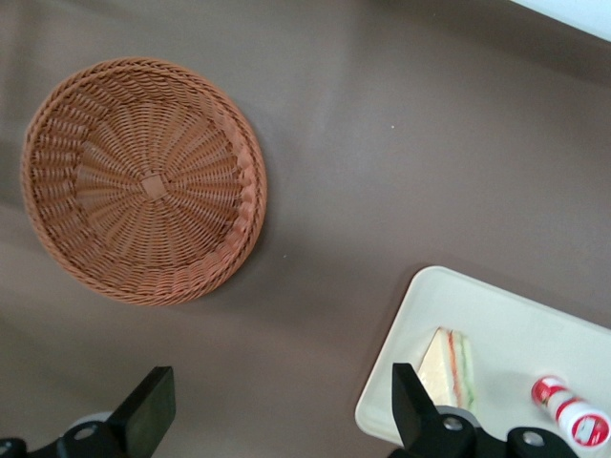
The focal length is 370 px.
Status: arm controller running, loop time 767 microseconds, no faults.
(1) Estimate the true distance between the basket seen at <143, 182> and the triangular wedge seen at <448, 368>. In mm, please.
Solution: 491
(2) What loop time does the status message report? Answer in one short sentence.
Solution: The reported loop time is 767 microseconds.
(3) Distance of the spot at <415, 225> from camera < 300 mm? Answer yes or no.
Solution: No
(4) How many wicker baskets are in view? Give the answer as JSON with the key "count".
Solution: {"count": 1}
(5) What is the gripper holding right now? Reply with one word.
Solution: Nothing
(6) Given 930 mm, is the basket seen at <143, 182> nearer the camera than that? Answer yes or no.
Solution: Yes
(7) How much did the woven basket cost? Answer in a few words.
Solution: Can't tell from the photo.
(8) So how far away from us is the triangular wedge seen at <448, 368> in this picture? In mm, please.
Solution: 525
